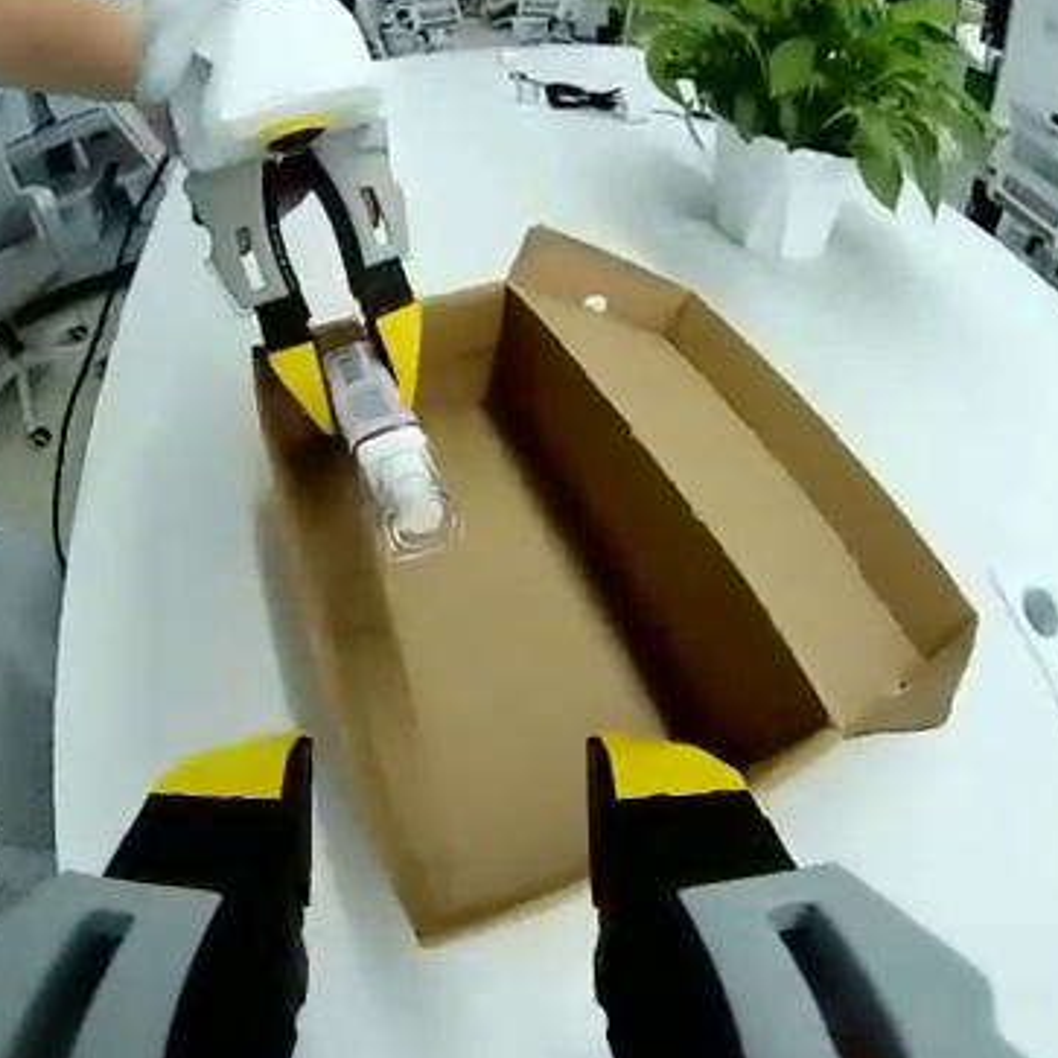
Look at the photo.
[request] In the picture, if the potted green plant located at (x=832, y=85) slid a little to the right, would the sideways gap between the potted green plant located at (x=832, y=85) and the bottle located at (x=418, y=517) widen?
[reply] yes
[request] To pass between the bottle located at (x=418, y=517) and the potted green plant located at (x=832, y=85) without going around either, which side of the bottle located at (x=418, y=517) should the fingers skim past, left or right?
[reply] right
